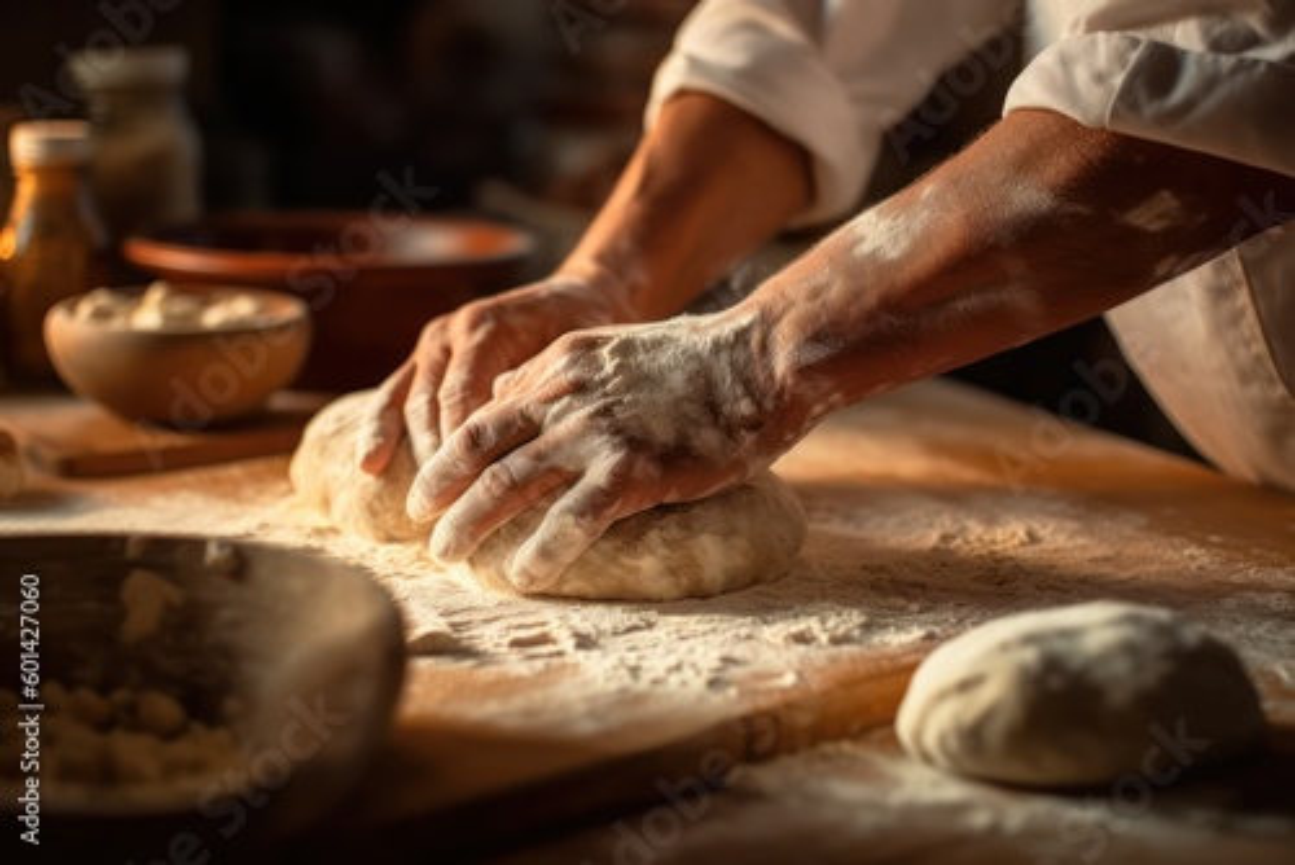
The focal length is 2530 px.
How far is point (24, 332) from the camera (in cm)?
163.3
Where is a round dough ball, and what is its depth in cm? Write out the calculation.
Pixel: (607, 568)
Opposite edges: (291, 475), (788, 563)
Size in the image = sqrt((788 - 291)^2 + (563 - 475)^2) = 505 px
True size ≈ 25.0 cm
Depth = focal length * true size / size in the image = 2530 * 25.0 / 505 = 125.2 cm
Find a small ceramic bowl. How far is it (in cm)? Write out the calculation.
Pixel: (182, 361)
Opposite edges: (55, 366), (304, 356)
Size in the image = sqrt((304 - 55)^2 + (366 - 356)^2) = 249 px
True size ≈ 14.6 cm
Depth = focal length * true size / size in the image = 2530 * 14.6 / 249 = 148.3 cm
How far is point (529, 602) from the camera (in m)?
1.246
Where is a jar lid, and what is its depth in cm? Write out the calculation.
Pixel: (130, 68)
Opposite edges: (68, 68), (187, 63)
Size in the image = sqrt((187 - 68)^2 + (68 - 63)^2) = 119 px
True size ≈ 8.1 cm
Depth = focal length * true size / size in the image = 2530 * 8.1 / 119 = 172.2 cm
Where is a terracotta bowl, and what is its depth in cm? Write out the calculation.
Pixel: (343, 273)
Opposite edges: (130, 262), (514, 283)
Size in the image = sqrt((514 - 130)^2 + (283 - 262)^2) = 385 px
True size ≈ 24.4 cm
Depth = focal length * true size / size in the image = 2530 * 24.4 / 385 = 160.3 cm
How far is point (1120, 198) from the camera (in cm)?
118.1
